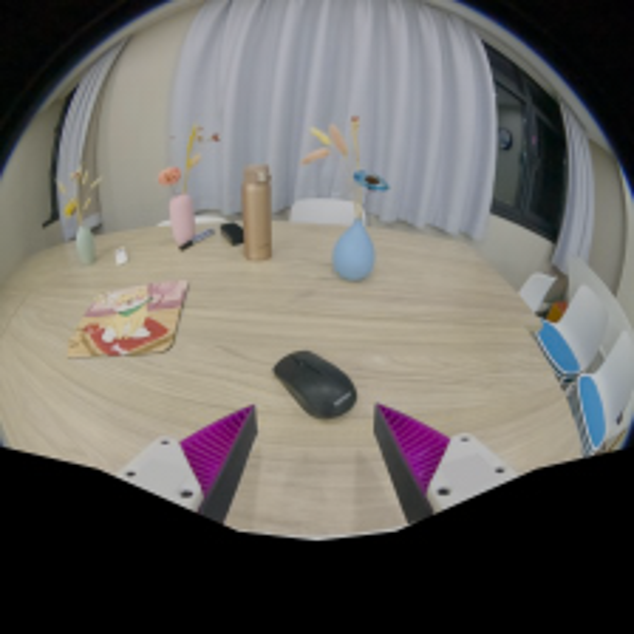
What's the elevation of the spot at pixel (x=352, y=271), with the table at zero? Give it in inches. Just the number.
1.3
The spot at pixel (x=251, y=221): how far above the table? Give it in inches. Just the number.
3.7
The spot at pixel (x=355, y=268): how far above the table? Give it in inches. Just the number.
1.5
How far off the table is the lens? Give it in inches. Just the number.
9.9
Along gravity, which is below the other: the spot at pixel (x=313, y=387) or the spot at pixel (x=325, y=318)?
spot at pixel (x=325, y=318)
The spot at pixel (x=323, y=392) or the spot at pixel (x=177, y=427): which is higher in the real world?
spot at pixel (x=323, y=392)
